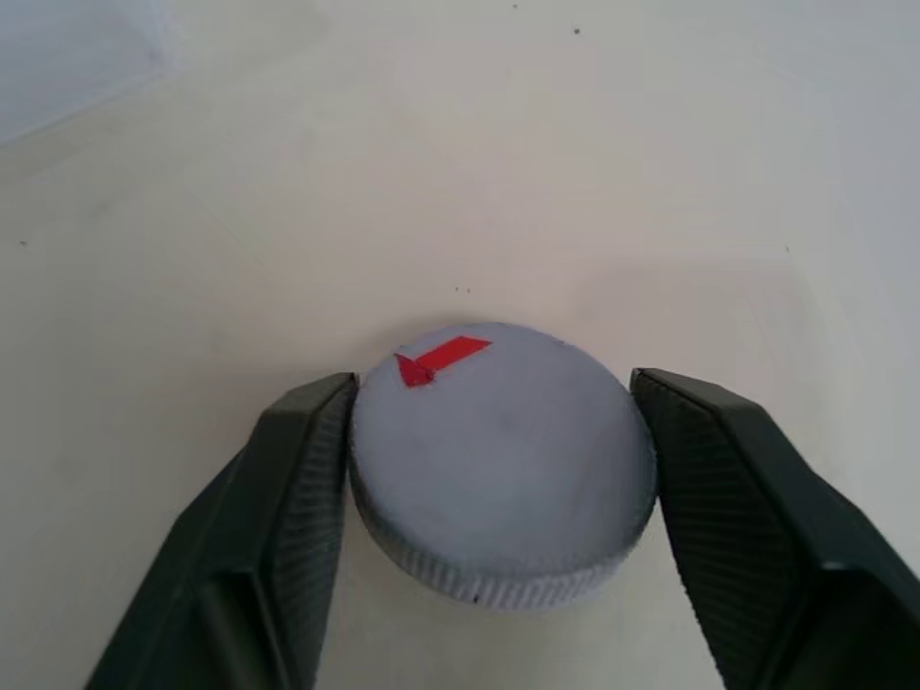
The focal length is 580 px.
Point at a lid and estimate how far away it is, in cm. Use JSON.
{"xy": [500, 462], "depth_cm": 8.4}
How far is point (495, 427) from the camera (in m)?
0.088
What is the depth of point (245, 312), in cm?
11.8
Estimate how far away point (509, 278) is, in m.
0.133
